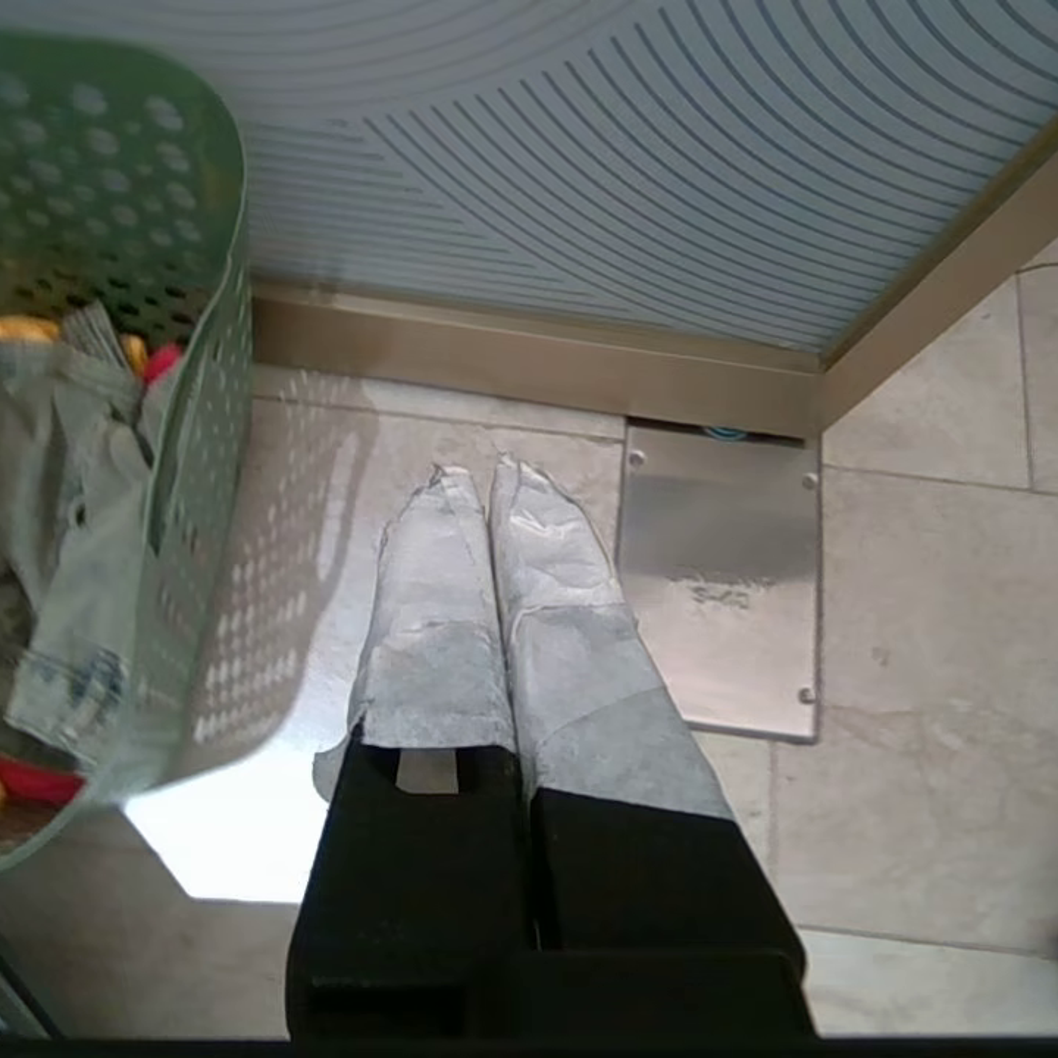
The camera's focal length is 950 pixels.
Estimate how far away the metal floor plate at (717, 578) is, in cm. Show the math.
Actual size: about 23.2 cm
Opposite edges: (715, 729), (720, 440)
Size in the image = sqrt((720 - 715)^2 + (729 - 440)^2) = 289 px
Depth = focal length * actual size / size in the image = 950 * 23.2 / 289 = 76.3 cm
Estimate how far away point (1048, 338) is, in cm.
80.2
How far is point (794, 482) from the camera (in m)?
0.769
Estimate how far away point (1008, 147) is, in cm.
45.6
